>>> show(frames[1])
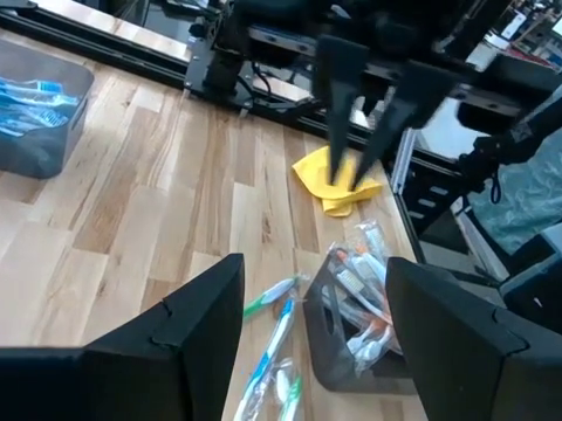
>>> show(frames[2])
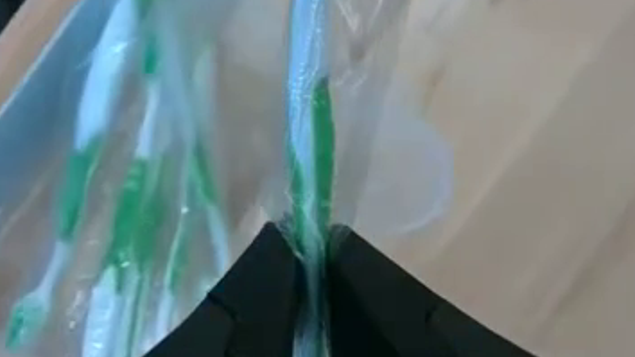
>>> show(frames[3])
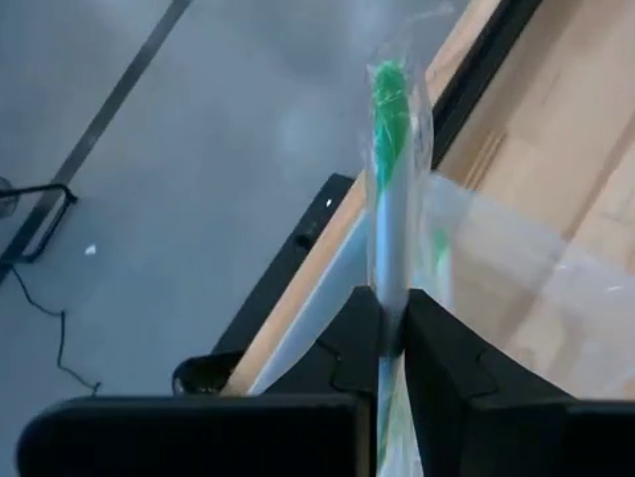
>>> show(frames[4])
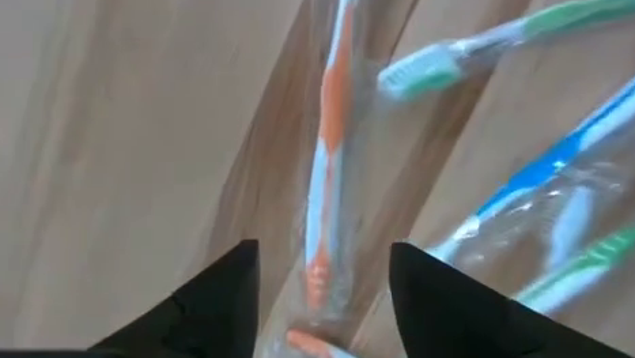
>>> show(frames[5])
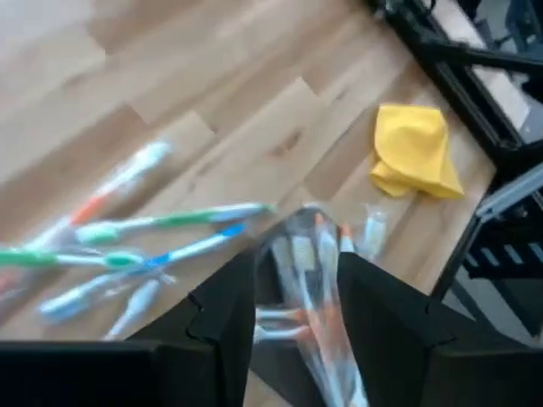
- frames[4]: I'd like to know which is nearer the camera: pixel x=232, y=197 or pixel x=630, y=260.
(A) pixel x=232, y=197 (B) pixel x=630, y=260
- (A)
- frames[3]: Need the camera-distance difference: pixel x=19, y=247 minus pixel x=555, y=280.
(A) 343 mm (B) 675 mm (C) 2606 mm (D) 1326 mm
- (D)
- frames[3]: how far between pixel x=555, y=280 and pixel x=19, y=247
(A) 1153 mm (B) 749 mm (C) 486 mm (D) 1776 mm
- (D)
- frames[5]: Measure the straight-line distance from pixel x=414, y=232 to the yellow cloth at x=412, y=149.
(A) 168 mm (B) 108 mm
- (B)
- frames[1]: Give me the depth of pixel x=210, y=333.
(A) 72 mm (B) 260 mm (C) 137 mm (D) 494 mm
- (A)
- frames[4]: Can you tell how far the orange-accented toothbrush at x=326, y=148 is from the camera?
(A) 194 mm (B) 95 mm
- (A)
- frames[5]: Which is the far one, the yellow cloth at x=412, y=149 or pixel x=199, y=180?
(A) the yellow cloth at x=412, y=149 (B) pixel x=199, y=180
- (A)
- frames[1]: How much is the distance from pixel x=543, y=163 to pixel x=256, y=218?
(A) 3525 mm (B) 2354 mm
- (B)
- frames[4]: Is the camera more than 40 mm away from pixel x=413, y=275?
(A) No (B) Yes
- (B)
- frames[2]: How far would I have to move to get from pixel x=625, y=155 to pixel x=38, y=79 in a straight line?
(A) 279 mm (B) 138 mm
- (A)
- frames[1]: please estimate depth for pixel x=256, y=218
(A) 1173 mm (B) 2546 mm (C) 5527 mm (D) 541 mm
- (D)
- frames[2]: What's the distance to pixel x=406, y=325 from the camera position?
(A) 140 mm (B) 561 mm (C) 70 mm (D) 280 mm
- (C)
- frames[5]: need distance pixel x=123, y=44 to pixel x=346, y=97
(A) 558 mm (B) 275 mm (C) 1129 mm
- (B)
